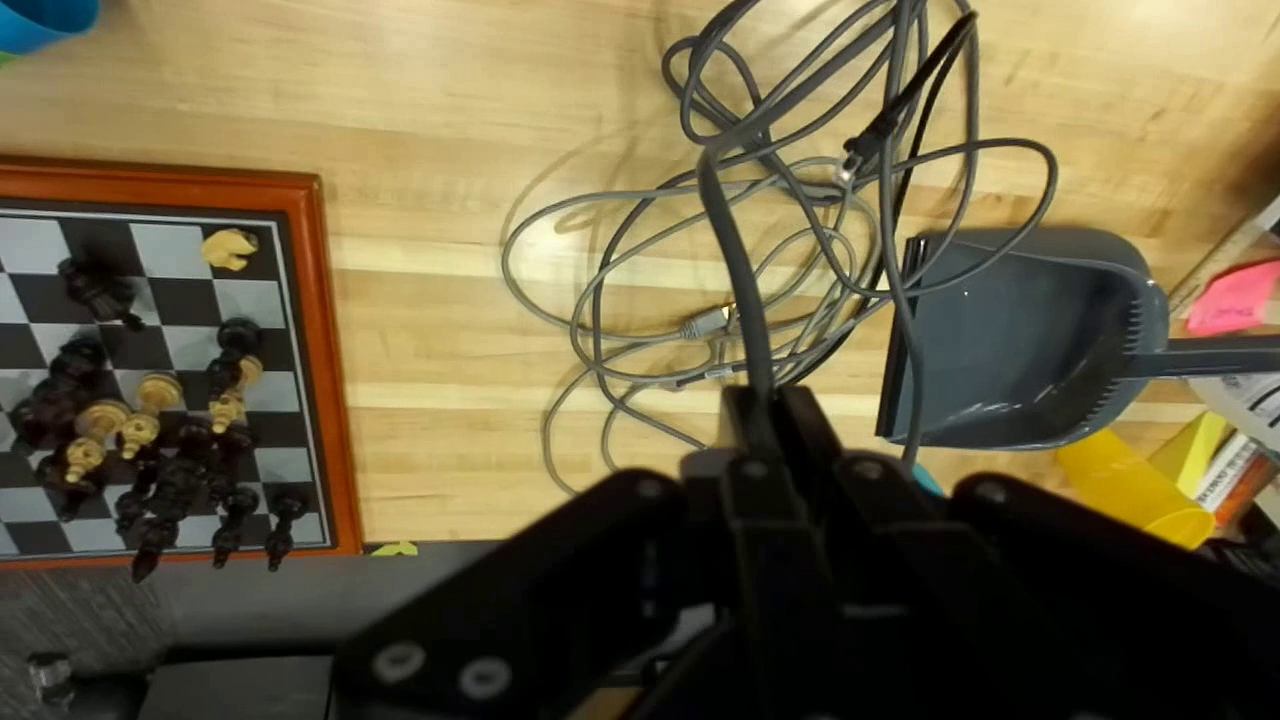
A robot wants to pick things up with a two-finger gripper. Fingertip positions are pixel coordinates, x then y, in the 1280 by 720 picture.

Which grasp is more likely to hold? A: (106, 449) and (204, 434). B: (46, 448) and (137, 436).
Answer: B

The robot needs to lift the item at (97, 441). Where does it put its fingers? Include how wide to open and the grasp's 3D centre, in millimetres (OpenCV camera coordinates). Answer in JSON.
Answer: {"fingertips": [[57, 431], [125, 453]], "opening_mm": 41, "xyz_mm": [-372, 56, 497]}

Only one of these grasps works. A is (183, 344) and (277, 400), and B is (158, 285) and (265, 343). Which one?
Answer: A

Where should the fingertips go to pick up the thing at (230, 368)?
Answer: [[197, 376], [264, 379]]

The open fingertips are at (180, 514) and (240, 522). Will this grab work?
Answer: No

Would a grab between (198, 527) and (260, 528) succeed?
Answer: Yes

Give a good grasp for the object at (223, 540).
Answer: [[204, 532], [255, 527]]

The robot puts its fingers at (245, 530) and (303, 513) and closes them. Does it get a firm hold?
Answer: No

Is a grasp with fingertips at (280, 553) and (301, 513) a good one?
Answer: Yes

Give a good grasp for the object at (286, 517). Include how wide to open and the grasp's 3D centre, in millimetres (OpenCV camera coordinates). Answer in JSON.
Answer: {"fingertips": [[254, 535], [309, 527]], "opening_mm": 41, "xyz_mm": [-282, 135, 577]}

